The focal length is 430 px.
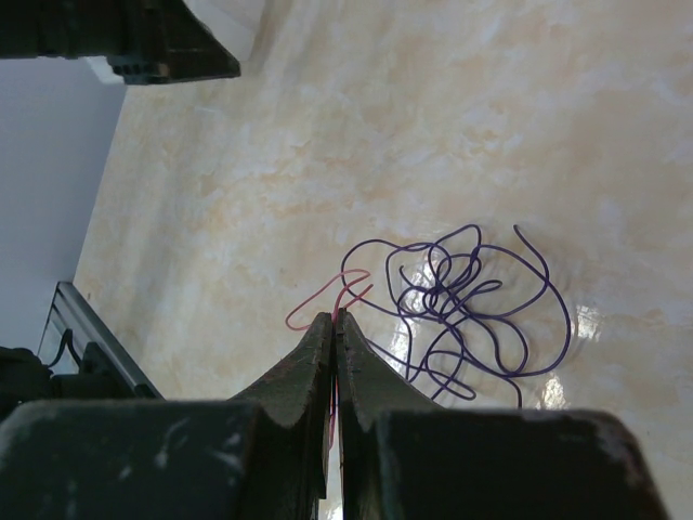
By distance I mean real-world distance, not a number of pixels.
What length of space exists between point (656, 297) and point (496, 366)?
0.088 m

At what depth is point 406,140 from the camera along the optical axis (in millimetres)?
310

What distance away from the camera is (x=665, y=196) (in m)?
0.206

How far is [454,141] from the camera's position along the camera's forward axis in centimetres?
28.5

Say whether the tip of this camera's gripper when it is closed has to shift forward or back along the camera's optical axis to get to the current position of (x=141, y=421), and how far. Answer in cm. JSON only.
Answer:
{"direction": "back", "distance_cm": 11.6}

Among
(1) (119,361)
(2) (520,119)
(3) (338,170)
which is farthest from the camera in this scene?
(1) (119,361)

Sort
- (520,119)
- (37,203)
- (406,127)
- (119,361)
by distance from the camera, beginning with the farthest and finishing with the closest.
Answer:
(37,203), (119,361), (406,127), (520,119)

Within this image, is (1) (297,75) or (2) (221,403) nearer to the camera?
(2) (221,403)

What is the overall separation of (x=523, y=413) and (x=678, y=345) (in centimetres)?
21.6

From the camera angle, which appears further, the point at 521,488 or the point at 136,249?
the point at 136,249

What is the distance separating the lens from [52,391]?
48.8 cm

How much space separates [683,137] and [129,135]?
0.672 m

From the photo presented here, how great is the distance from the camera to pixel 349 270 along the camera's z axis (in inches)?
12.93

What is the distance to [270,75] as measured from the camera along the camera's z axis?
0.431 meters

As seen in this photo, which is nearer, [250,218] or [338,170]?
[338,170]

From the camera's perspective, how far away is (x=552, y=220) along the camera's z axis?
0.239m

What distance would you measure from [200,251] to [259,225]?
3.95 inches

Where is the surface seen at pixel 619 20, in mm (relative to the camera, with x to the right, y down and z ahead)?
(150, -133, 230)

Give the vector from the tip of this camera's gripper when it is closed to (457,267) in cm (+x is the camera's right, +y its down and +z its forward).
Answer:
(7.5, -1.8, 12.3)

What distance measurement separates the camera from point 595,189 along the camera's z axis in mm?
227

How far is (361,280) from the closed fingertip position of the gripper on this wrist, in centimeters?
17.2

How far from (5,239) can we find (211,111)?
447 mm

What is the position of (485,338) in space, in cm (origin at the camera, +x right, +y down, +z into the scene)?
(8.3, 4.5, 25.3)

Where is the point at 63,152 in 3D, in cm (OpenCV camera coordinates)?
(-45.9, -18.0, 68.0)

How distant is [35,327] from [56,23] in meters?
0.659

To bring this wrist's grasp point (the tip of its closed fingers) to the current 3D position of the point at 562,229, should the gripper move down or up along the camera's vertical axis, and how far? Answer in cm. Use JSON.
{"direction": "up", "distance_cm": 3.9}

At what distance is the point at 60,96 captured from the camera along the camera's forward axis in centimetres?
65.4
